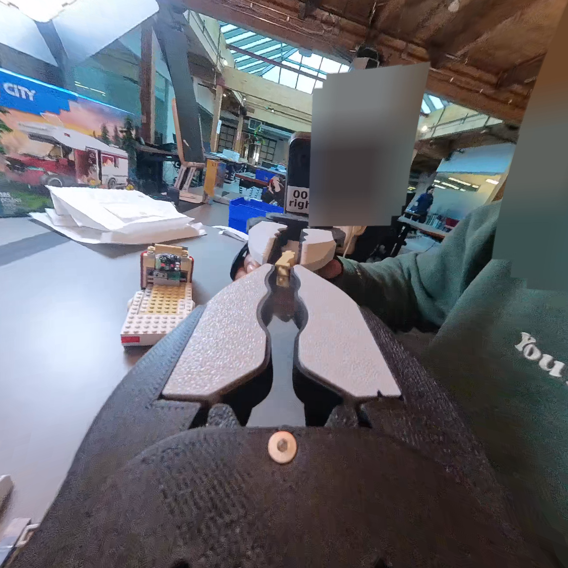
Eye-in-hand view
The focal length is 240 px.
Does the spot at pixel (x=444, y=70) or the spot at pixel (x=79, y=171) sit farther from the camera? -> The spot at pixel (x=444, y=70)
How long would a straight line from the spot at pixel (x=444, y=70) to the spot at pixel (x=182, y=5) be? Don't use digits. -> Four hundred forty-four centimetres
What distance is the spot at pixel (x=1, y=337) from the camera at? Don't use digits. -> Twenty-two centimetres
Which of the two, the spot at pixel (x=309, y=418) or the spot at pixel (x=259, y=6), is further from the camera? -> The spot at pixel (x=259, y=6)
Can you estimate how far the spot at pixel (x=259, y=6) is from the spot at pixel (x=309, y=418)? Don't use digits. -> Five hundred eighty-eight centimetres
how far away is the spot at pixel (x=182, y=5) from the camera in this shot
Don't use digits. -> Three hundred eighty-seven centimetres
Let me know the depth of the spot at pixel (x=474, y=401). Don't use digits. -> Twenty-one centimetres
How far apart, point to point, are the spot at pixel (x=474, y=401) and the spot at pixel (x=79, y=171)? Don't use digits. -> Seventy-four centimetres
